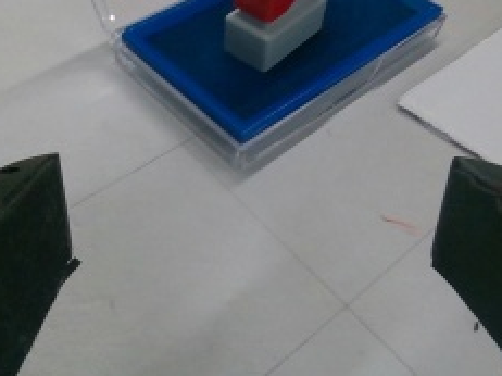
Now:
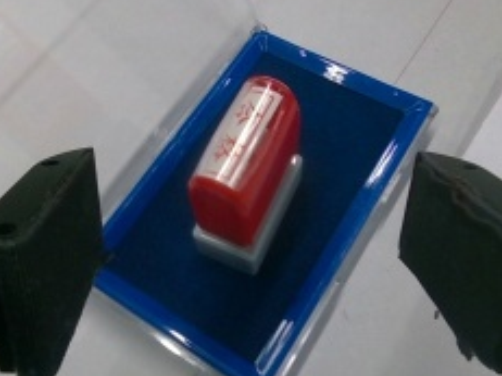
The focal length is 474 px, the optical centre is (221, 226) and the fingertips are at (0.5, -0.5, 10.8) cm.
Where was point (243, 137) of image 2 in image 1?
out of view
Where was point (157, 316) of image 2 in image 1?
[175, 76]
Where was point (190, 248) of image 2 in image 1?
[218, 47]
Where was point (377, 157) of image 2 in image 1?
[385, 31]
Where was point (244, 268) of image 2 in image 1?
[257, 62]
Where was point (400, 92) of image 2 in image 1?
out of view
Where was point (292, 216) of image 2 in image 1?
[306, 46]
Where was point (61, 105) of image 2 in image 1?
out of view
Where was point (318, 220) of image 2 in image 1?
[326, 54]
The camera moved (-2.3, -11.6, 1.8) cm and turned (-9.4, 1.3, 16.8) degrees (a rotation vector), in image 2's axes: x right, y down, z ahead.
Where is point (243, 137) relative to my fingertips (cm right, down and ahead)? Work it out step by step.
Same point in image 1: out of view, so can't triangulate
Estimated depth ≈ 13.6 cm
Right of the camera = (x − centre x) × depth / focal length = (243 − 221) × 13.6 / 474 = 0.6 cm
Down from the camera = (y − centre y) × depth / focal length = (137 − 226) × 13.6 / 474 = -2.6 cm
Offset = (right, down, depth) − fingertips = (0.6, -2.6, 13.6) − (0.5, -0.5, 10.8) = (0.1, -2.1, 2.8) cm
Between the fingers? no
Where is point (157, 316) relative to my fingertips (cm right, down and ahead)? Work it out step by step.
Same point in image 1: (175, 76)
Lens distortion: small
Corrected for the turn = (175, 76) rotated by (9.4, -1.3, -16.8) degrees = (105, 9)
Shift in y = 9 − 316 = -307 px
Pixels from centre = 9 − 226 = -217 px
Depth = (focal length × move down − pixels from centre × move ahead) / shift = (474 × (-11.6) − (-217) × 1.8) / (-307) = (-5498.4 − (-390.6)) / (-307) = -5107.8 / (-307) = 16.6 cm
Right of the camera = (x − centre x) × depth / focal length = (157 − 221) × 16.6 / 474 = -2.2 cm
Down from the camera = (y − centre y) × depth / focal length = (316 − 226) × 16.6 / 474 = 3.2 cm
Offset = (right, down, depth) − fingertips = (-2.2, 3.2, 16.6) − (0.5, -0.5, 10.8) = (-2.7, 3.7, 5.8) cm
Between the fingers? no
